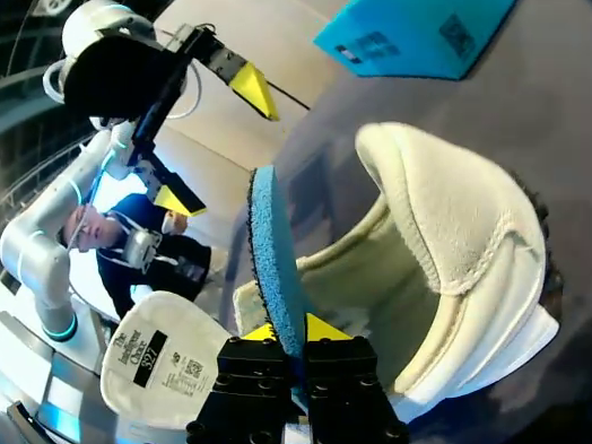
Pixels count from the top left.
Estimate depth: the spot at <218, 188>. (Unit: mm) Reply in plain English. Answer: The spot at <218, 188> appears at a camera distance of 1967 millimeters.
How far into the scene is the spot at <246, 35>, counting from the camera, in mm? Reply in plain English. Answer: The z-distance from the camera to the spot at <246, 35> is 1144 millimeters.
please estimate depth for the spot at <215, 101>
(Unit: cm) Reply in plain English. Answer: Relative to the camera, the spot at <215, 101> sits at a depth of 145.5 centimeters.
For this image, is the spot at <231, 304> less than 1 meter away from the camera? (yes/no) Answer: Yes.
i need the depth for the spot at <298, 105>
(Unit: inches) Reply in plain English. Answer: From where the picture was taken, the spot at <298, 105> is about 56.5 inches away.
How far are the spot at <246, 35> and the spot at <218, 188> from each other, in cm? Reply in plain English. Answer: In the real scene, the spot at <246, 35> and the spot at <218, 188> are separated by 126.2 centimeters, point to point.
